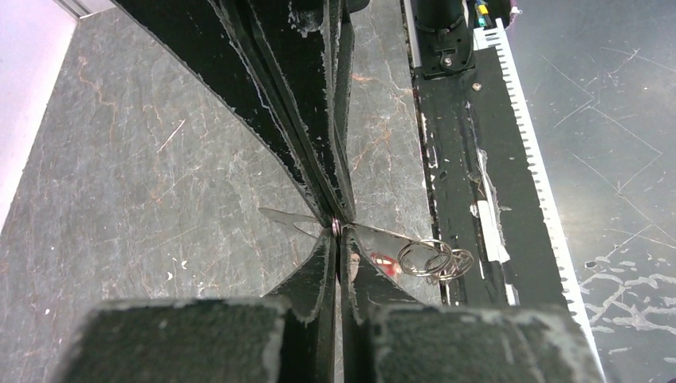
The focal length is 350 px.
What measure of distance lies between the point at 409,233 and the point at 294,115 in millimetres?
329

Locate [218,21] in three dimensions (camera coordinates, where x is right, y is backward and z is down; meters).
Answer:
(-0.028, -0.076, -0.038)

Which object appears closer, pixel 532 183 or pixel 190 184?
pixel 532 183

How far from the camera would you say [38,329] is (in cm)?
48.2

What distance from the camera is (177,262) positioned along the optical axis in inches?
18.41

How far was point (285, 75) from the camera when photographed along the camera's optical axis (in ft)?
0.285

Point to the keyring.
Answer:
(434,259)

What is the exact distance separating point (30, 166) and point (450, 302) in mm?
744

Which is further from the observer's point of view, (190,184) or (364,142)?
(190,184)

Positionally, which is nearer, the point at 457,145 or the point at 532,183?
the point at 532,183

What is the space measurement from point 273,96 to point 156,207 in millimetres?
497

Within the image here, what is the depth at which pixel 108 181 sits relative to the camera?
1.823ft

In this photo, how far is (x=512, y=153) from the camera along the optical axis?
0.405m

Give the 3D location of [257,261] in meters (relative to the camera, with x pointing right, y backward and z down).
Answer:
(-0.109, -0.439, 0.087)

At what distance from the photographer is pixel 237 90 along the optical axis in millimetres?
89

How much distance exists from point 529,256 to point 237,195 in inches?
14.57

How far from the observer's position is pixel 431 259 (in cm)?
38.3

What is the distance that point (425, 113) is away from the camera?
456mm
